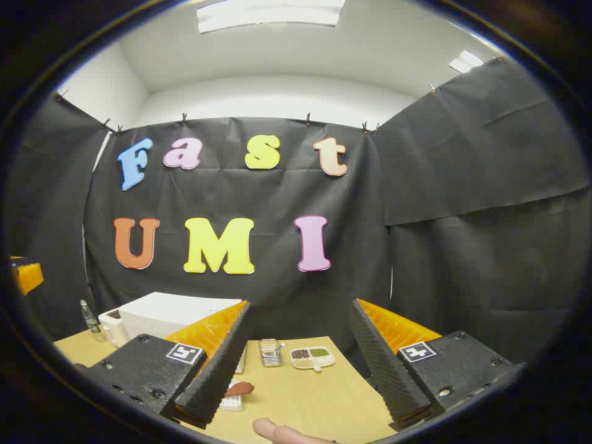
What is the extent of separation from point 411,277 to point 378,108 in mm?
1493

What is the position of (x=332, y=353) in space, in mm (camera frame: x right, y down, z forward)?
(157, 625, 653)

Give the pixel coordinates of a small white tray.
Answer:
[231,402]

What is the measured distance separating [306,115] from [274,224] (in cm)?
88.5

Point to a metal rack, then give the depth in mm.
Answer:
[269, 351], 608 mm

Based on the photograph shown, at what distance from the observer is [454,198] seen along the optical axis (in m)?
0.63

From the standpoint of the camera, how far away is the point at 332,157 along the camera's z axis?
106.5 cm

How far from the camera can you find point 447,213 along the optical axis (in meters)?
0.66

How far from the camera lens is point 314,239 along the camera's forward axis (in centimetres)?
95.8

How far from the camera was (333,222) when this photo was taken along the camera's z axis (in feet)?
3.22

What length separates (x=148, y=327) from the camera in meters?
0.43

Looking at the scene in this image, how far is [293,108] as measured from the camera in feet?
4.01

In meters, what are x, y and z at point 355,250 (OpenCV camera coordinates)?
(0.310, 0.168, 0.985)

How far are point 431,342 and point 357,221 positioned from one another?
3.258 feet

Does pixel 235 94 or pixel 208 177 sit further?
pixel 235 94

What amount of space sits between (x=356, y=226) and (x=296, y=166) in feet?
1.57

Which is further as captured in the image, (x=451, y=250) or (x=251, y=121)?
(x=251, y=121)

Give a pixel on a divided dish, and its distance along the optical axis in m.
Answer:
(312,357), 0.615 m

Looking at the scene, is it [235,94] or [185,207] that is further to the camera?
[235,94]

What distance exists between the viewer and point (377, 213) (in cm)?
103.3
